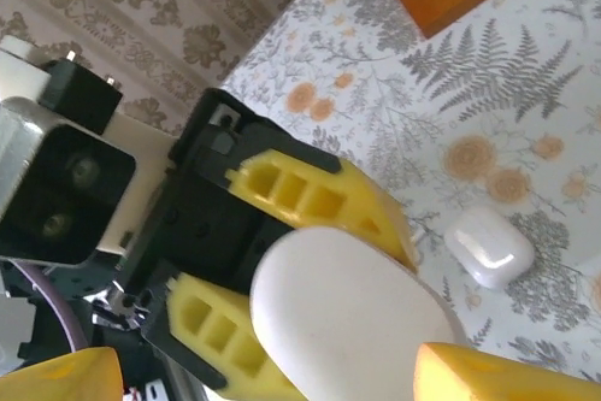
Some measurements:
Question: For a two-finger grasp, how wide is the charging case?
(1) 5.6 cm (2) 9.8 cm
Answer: (1) 5.6 cm

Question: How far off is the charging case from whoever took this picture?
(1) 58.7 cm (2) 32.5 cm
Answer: (2) 32.5 cm

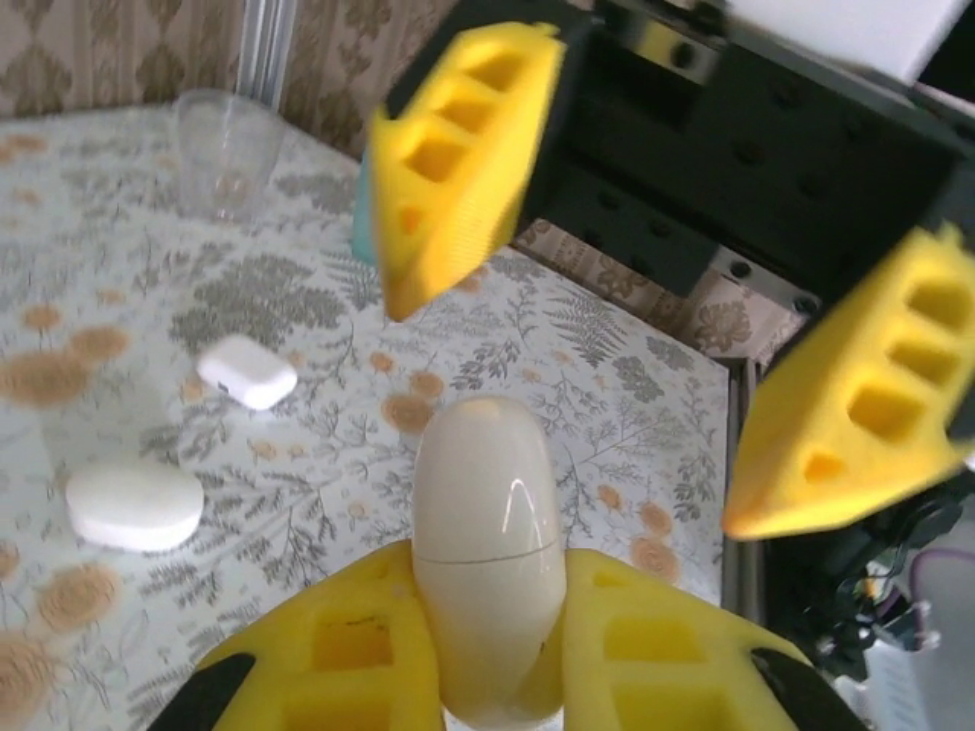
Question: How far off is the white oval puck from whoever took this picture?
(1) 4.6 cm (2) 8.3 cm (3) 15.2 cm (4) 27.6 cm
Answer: (4) 27.6 cm

